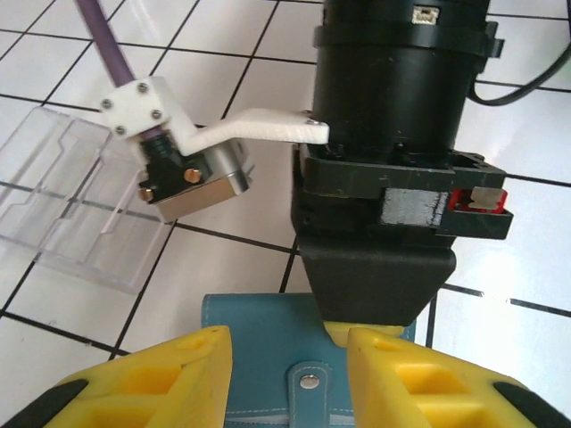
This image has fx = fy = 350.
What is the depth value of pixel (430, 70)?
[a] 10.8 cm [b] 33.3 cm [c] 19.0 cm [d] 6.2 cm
[a] 10.8 cm
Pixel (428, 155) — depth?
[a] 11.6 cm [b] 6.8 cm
[a] 11.6 cm
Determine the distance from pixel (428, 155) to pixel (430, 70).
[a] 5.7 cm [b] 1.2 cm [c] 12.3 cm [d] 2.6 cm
[d] 2.6 cm
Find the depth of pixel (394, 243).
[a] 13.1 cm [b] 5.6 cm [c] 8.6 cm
[a] 13.1 cm
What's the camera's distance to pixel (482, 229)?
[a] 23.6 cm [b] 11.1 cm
[b] 11.1 cm
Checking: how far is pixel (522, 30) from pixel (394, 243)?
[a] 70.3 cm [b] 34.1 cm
[b] 34.1 cm
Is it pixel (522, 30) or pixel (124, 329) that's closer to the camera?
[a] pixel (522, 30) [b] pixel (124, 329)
[b] pixel (124, 329)
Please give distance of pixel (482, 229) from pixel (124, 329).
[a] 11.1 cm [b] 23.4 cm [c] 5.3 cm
[b] 23.4 cm
